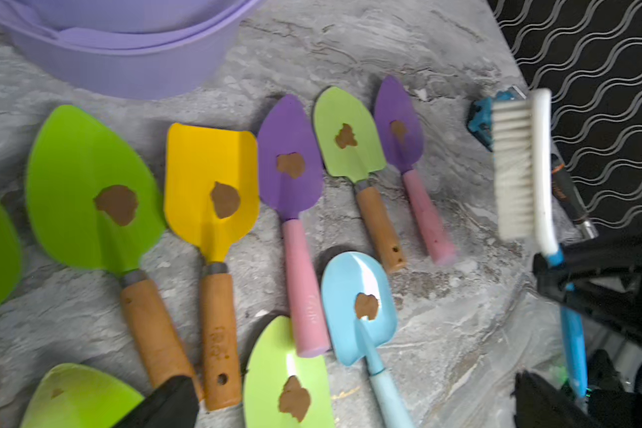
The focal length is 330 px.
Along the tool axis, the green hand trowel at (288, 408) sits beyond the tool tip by 10 centimeters.
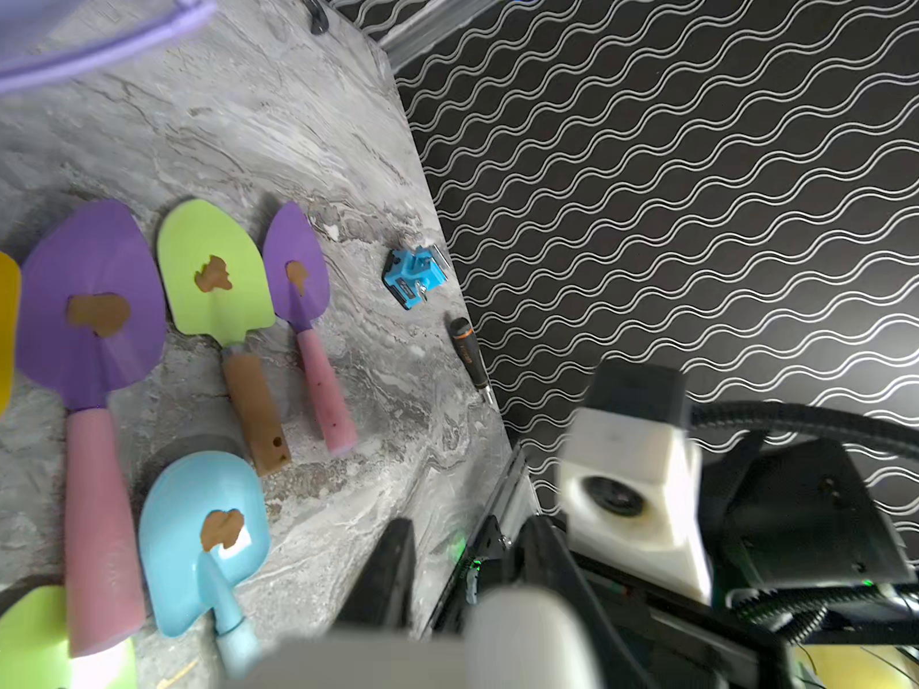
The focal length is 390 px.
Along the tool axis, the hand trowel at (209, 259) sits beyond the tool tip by 21 centimeters.
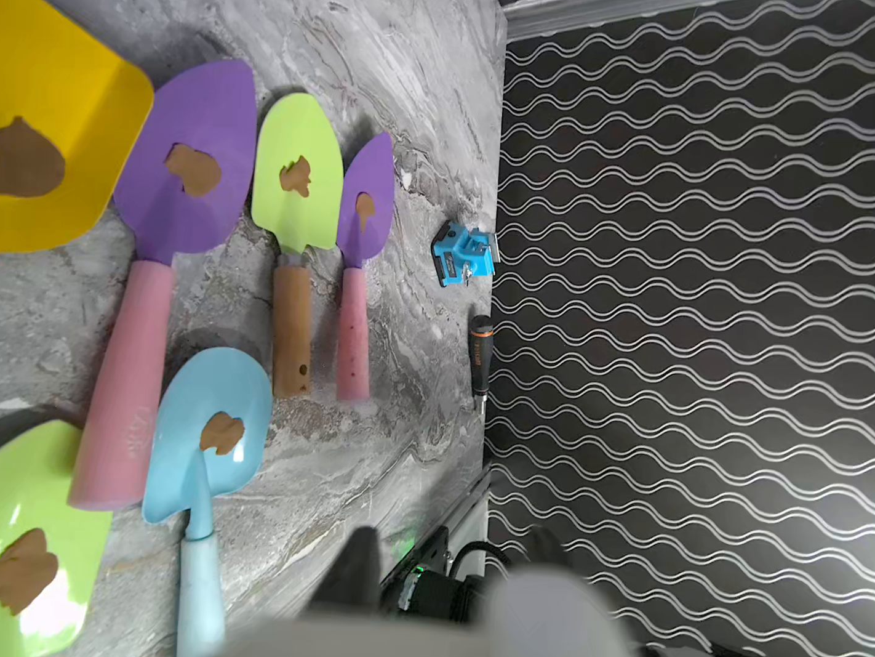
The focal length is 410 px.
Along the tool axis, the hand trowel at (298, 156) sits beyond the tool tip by 24 centimeters.
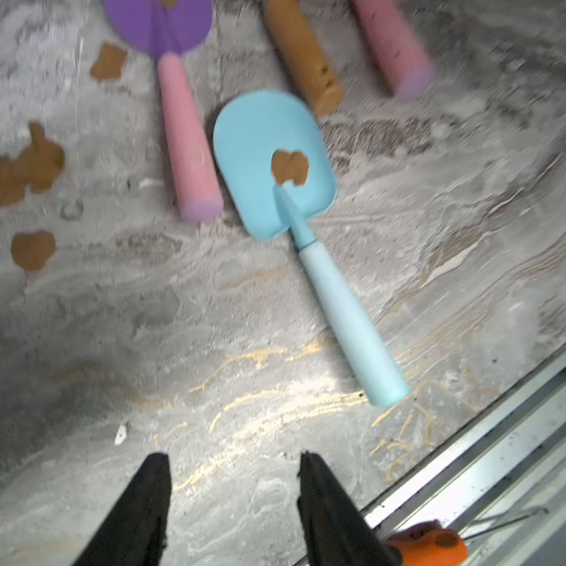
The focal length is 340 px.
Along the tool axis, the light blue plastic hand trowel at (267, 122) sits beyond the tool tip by 18 centimeters.
